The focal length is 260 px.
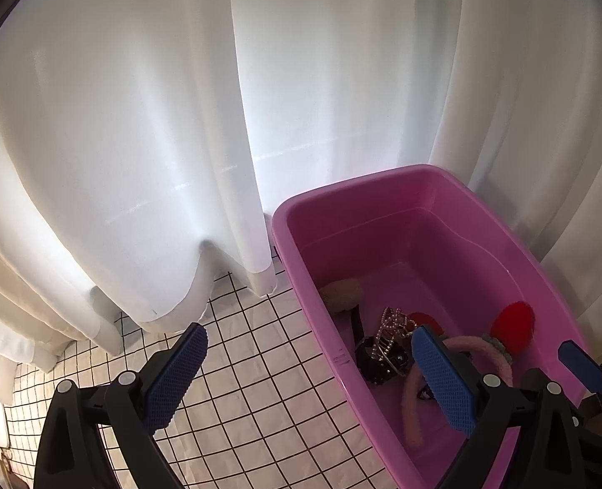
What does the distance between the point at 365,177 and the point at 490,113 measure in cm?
20.5

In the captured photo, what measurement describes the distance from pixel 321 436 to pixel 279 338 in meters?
0.158

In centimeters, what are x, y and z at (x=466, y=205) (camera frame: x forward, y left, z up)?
(27.8, -21.2, 5.3)

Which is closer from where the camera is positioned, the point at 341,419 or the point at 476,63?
the point at 476,63

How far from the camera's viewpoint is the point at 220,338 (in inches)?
14.38

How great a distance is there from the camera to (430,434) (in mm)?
250

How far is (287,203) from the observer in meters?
0.270

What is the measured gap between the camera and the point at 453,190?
0.290 m

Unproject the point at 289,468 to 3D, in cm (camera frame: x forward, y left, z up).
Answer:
(24.0, 1.8, -29.1)

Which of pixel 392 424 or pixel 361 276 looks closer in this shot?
pixel 392 424

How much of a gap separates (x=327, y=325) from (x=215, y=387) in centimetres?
24.6

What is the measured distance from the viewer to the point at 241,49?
185mm

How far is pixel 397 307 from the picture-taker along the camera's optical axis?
0.381m

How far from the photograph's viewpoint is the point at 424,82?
0.898 ft

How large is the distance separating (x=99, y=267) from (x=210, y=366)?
0.217 metres

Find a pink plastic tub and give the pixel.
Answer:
(306,266)

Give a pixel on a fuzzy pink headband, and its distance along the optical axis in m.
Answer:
[412, 408], 0.269 m

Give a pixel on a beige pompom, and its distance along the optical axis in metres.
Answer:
(343, 293), 0.353 metres

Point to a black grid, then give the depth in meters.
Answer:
[247, 391], 0.314 meters

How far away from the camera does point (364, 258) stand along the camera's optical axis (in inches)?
15.05

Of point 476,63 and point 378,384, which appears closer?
point 476,63
